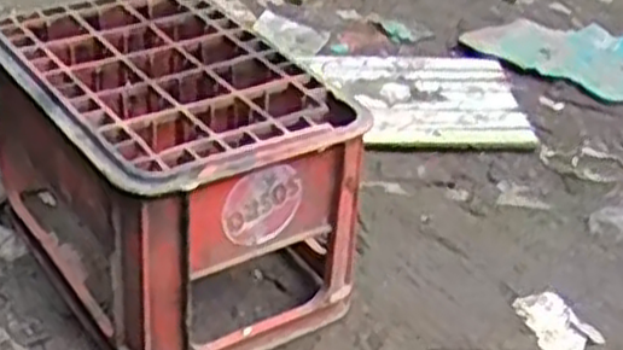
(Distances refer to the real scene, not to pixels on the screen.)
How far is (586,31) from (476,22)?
200 millimetres

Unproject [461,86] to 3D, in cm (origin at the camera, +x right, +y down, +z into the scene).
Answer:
(24.3, -14.3, 154.9)

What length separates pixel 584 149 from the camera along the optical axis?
4.731 feet

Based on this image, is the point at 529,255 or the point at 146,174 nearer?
the point at 146,174

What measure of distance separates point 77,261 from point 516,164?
24.97 inches

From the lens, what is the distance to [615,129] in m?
1.469

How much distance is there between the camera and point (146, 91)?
97.8 cm

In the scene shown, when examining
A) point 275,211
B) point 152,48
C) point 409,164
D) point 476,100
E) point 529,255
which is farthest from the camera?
point 476,100

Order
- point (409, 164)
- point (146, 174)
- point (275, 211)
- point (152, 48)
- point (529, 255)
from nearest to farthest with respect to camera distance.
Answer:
point (146, 174) < point (275, 211) < point (152, 48) < point (529, 255) < point (409, 164)

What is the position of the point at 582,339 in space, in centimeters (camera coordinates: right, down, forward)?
(29.8, 18.1, 105.3)

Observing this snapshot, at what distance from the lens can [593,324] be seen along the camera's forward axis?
1.069 meters

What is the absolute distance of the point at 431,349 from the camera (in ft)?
3.336

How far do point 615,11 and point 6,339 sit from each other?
4.251ft

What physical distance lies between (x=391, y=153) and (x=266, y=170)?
0.521 meters

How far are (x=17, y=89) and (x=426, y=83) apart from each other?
0.763 metres

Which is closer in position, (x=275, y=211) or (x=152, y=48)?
(x=275, y=211)

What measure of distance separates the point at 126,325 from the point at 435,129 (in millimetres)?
656

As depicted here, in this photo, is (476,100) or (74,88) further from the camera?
(476,100)

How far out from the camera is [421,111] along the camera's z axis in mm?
1486

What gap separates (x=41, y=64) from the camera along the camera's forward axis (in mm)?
981

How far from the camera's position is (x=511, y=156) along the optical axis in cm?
137.8

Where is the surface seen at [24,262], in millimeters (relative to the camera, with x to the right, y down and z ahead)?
(-331, 101, 1083)

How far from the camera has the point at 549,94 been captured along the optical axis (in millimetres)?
1522
